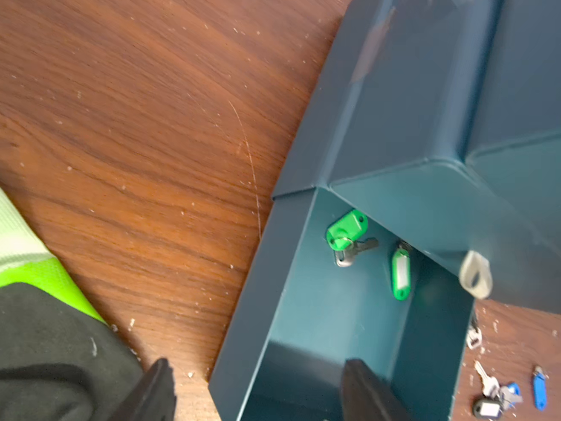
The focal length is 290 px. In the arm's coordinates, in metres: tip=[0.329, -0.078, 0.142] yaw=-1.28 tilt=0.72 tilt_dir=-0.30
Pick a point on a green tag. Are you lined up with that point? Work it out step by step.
Green tag: at (399, 263)
Going straight down, the gripper lands at: (179, 296)
Offset right in the picture ≈ 0.208 m
Offset up in the picture ≈ 0.014 m
Picture right, in the arm's axes = (cos(yaw), sin(yaw)) = (cos(-1.28), sin(-1.28)) = (0.287, -0.958)
Picture up, in the arm's axes = (-sin(yaw), cos(yaw)) = (0.958, 0.287)
Move = offset right × picture right + offset up × picture up = 0.208 × (0.287, -0.958) + 0.014 × (0.958, 0.287) = (0.073, -0.195) m
Goal = tip + move = (0.329, -0.078) + (0.073, -0.195) = (0.402, -0.273) m
Length of the move = √(0.073² + (-0.195)²) = 0.208 m
Lined up (within 0.02 m)? 0.208 ≥ 0.02, so no
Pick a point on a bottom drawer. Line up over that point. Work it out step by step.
Bottom drawer: at (316, 315)
Going straight down, the gripper lands at: (179, 296)
Offset right in the picture ≈ 0.117 m
Offset up in the picture ≈ -0.025 m
Picture right, in the arm's axes = (cos(yaw), sin(yaw)) = (cos(-1.28), sin(-1.28)) = (0.287, -0.958)
Picture up, in the arm's axes = (-sin(yaw), cos(yaw)) = (0.958, 0.287)
Move = offset right × picture right + offset up × picture up = 0.117 × (0.287, -0.958) + (-0.025) × (0.958, 0.287) = (0.010, -0.119) m
Goal = tip + move = (0.329, -0.078) + (0.010, -0.119) = (0.339, -0.197) m
Length of the move = √(0.010² + (-0.119)²) = 0.119 m
Lined up before moving (within 0.02 m)? 0.119 ≥ 0.02, so no
